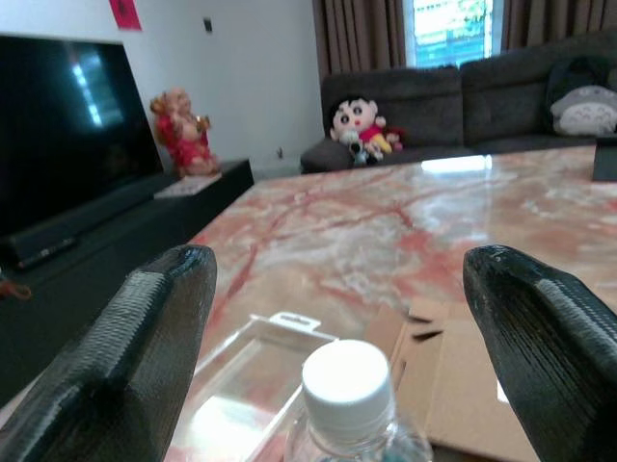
**is the camera less than 100mm away from the spot at pixel (167, 327)
(yes/no)**
yes

**Find the distance between the spot at pixel (364, 442) and the camera.**
120mm

**Is it the spot at pixel (495, 177) or the spot at pixel (585, 192) that's closer to the camera?**
the spot at pixel (585, 192)

**What depth does the camera see the spot at pixel (543, 289) at?**
68mm

**Estimate how far from the lens the spot at pixel (394, 263) is.**
460mm

**Give an estimate of the distance between the spot at pixel (167, 327) and the spot at pixel (364, 442).**
83mm

